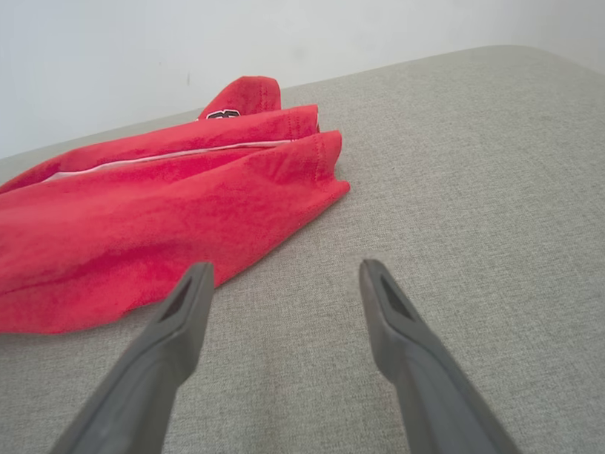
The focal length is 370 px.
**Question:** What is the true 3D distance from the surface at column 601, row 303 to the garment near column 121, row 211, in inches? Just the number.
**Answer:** 9.7

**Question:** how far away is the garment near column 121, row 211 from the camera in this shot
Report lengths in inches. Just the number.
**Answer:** 7.8

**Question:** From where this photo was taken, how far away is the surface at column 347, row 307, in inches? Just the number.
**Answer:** 7.3

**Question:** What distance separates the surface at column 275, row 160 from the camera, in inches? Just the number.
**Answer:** 8.5

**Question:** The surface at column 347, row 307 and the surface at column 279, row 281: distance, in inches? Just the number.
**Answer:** 1.6

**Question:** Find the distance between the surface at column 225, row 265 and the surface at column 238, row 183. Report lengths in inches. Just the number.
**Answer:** 1.8

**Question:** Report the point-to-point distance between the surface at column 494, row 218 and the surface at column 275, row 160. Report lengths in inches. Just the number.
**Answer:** 5.2

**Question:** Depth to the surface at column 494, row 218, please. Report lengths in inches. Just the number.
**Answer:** 8.3

